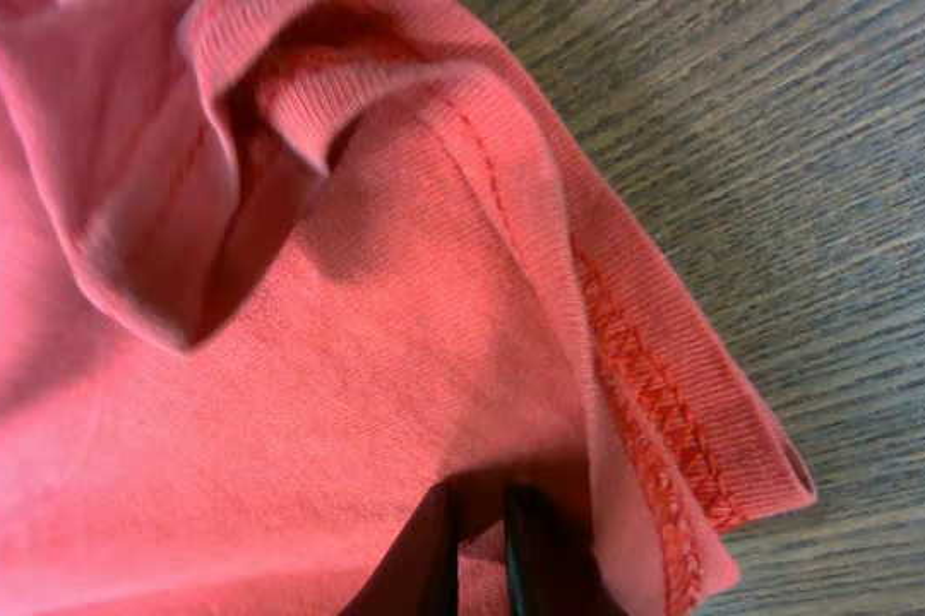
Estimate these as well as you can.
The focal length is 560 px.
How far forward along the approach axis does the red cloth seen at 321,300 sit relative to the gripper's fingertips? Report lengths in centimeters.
It's 1.5cm.
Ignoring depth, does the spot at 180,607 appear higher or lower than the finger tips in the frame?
In the frame, the spot at 180,607 appears lower than the finger tips.
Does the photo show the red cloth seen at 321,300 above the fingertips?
Yes.
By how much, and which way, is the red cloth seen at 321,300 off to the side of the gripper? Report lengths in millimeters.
About 30mm left, I think.
